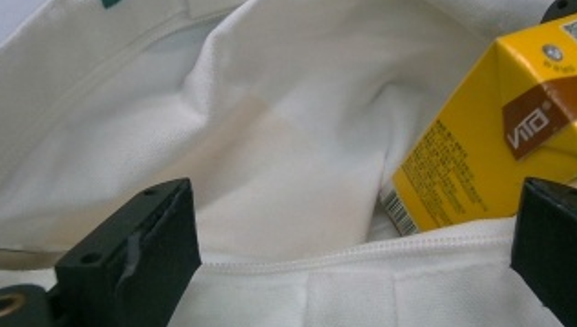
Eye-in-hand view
Is the spot at (267, 108) nearer to the point the photo was taken from than the carton seen at (548, 110)? Reply YES or NO. Answer: NO
what depth is the spot at (128, 269) at
Answer in cm. Answer: It's about 6.9 cm away.
Of the spot at (165, 189) and the spot at (20, 296), which lies nearer to the camera? Answer: The spot at (20, 296) is in front.
Between the spot at (20, 307) and the spot at (325, 148), which is nearer the lens? Answer: The spot at (20, 307) is nearer the lens.
Find the distance between the spot at (128, 269) and the spot at (20, 296). Answer in cm. Answer: Estimated: 1.5 cm.
